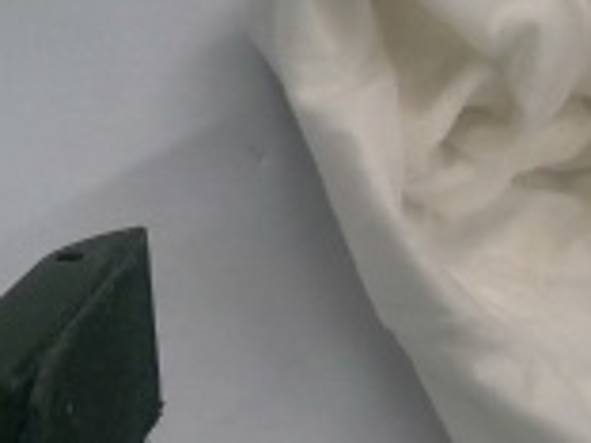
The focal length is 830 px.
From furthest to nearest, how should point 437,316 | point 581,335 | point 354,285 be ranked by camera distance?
1. point 354,285
2. point 581,335
3. point 437,316

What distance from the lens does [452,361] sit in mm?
131

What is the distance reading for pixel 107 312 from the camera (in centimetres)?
7.9

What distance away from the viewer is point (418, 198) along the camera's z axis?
16.4 cm

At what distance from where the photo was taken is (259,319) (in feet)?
0.579

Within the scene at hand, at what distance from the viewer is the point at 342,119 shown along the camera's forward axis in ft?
0.432

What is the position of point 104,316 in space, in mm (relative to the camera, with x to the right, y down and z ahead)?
(-18, 9, 78)

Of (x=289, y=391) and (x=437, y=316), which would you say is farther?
(x=289, y=391)

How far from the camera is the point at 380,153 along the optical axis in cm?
13.2

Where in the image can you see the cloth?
(532,176)

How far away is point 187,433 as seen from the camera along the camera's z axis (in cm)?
15.9

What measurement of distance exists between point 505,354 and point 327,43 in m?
0.058

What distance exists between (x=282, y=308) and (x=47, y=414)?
115mm

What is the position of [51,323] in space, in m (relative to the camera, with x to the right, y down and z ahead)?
(-0.021, 0.009, 0.071)

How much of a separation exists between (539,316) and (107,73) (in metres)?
0.112

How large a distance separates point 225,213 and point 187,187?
0.40 inches

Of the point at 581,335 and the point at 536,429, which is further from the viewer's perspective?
the point at 581,335

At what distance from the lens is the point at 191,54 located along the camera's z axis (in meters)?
0.207
